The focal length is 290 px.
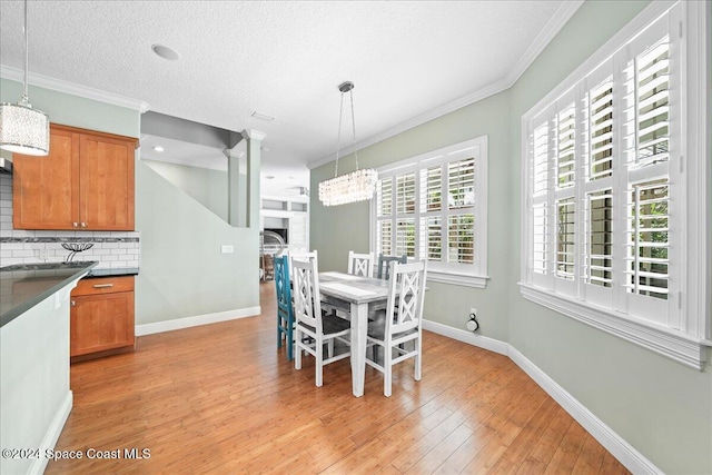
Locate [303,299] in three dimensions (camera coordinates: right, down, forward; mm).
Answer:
(-473, 557, 2625)

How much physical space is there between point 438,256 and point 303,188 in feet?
21.1

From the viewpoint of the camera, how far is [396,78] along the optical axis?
3.00 m

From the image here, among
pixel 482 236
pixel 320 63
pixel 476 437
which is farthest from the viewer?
pixel 482 236

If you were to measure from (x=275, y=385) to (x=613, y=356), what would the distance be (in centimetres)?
239

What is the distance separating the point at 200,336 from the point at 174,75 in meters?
2.97

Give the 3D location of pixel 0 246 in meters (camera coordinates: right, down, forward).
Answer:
(-3.51, 0.09, 2.90)

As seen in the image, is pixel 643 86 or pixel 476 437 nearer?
pixel 643 86

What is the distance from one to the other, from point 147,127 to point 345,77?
323 cm

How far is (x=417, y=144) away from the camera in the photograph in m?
4.04

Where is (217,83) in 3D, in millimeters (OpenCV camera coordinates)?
(-1478, -1638, 3131)

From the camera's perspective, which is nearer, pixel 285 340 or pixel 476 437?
pixel 476 437

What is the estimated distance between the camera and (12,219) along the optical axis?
2807 millimetres

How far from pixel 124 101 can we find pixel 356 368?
3.95 meters

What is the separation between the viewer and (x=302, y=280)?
102 inches

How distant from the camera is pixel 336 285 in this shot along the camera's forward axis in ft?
9.43

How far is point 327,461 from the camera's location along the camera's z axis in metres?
1.63

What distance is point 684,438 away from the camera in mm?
1329

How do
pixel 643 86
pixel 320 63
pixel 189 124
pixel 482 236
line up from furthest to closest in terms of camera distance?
pixel 189 124, pixel 482 236, pixel 320 63, pixel 643 86

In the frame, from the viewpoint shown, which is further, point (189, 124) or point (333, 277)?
point (189, 124)

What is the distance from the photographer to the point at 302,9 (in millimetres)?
2104

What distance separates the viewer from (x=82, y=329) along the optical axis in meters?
2.84

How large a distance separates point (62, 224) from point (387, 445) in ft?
11.9
